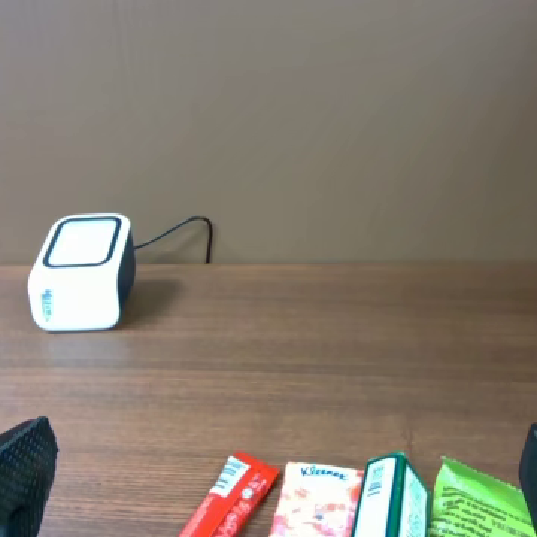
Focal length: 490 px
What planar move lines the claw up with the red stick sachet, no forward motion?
Left by 26 millimetres; down by 181 millimetres.
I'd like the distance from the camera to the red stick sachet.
~311 millimetres.
